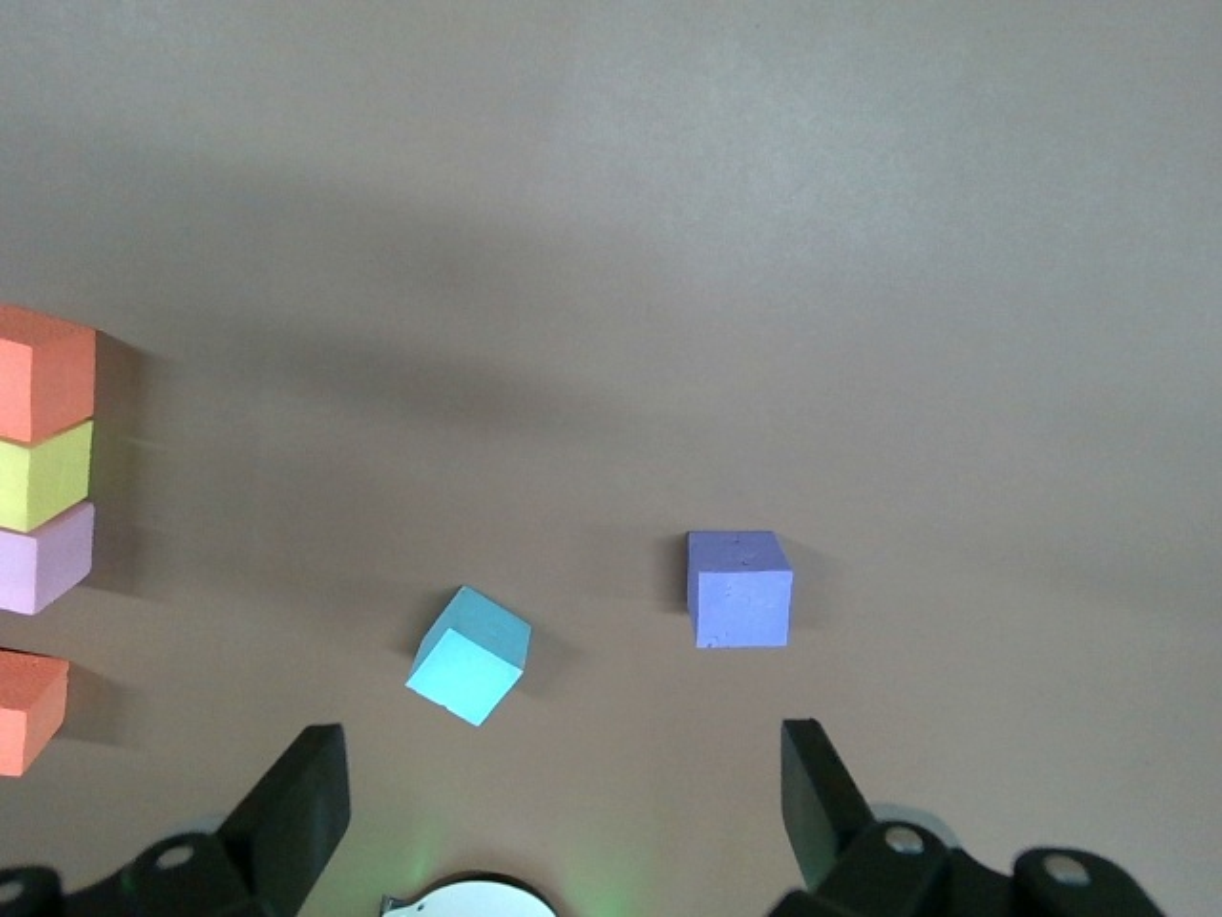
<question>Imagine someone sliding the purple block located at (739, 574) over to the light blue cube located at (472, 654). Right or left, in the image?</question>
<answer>left</answer>
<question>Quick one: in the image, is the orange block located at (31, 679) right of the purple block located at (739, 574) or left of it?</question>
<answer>left</answer>
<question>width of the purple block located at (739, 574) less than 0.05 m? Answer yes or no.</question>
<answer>No</answer>
